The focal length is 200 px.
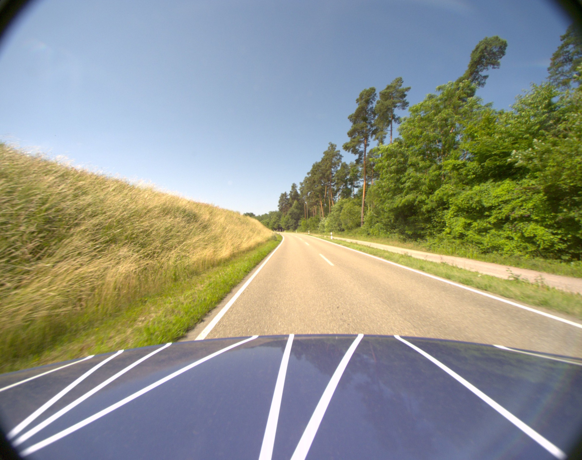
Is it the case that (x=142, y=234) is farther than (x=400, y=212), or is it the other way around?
(x=400, y=212)

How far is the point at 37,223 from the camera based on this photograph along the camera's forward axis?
5090 mm

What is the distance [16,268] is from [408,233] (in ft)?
70.6

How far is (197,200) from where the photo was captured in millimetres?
23202

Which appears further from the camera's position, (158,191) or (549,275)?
(158,191)

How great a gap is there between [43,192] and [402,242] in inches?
917

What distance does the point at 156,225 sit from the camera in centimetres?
905

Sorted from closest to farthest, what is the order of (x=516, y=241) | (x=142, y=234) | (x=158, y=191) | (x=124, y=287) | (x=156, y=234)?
(x=124, y=287) → (x=142, y=234) → (x=156, y=234) → (x=516, y=241) → (x=158, y=191)

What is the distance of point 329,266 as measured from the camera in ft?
29.9

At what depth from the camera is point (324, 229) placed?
6713cm

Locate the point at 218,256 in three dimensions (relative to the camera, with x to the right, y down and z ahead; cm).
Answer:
(-342, 113, 953)

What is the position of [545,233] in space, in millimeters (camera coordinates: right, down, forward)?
(11346, 65, 9169)

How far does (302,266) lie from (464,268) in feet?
25.9

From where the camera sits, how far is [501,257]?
10809 mm

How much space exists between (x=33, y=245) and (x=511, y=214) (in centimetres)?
1837

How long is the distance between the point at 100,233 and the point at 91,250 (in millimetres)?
2010

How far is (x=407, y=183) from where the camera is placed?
19.9 meters

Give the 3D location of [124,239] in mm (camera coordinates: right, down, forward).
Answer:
(-5637, 233, 6855)

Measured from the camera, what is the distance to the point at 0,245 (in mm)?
3871

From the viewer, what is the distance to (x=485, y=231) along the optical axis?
11.9 m

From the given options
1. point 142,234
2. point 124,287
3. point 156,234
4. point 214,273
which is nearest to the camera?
point 124,287

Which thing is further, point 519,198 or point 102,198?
point 519,198

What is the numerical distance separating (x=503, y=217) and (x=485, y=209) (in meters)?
1.56
